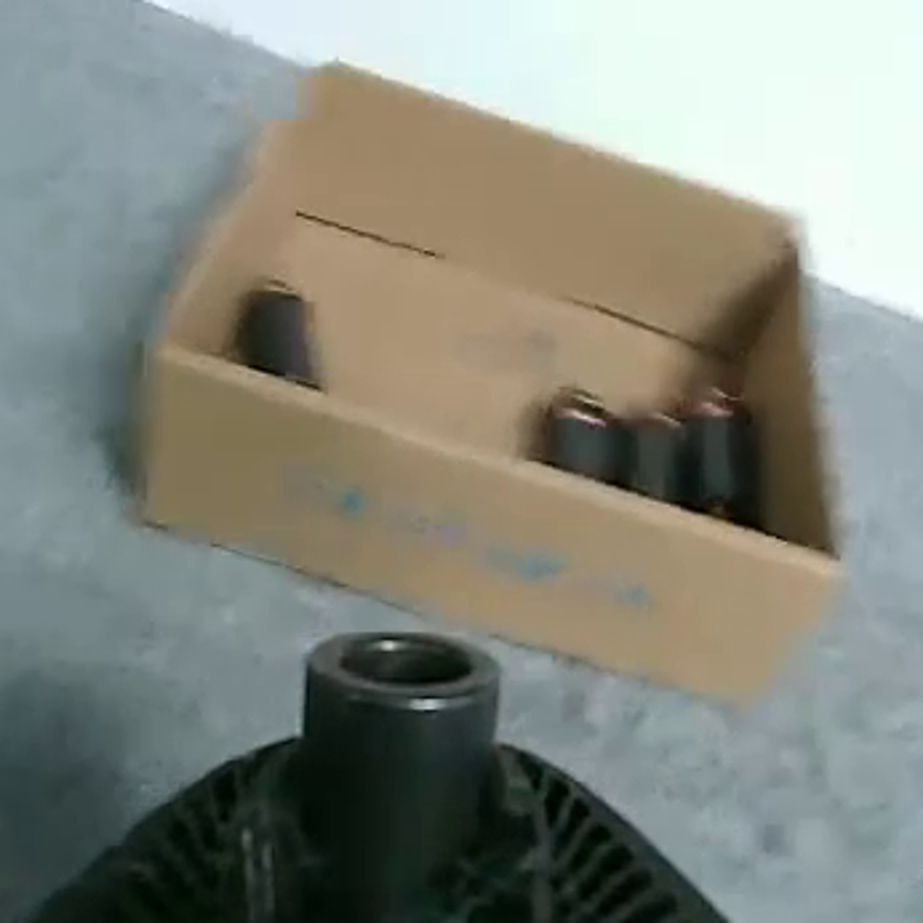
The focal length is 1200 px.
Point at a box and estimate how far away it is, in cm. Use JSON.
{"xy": [486, 265], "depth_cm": 38.3}
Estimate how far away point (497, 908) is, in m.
0.110
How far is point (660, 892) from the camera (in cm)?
10.1
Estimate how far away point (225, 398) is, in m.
0.247
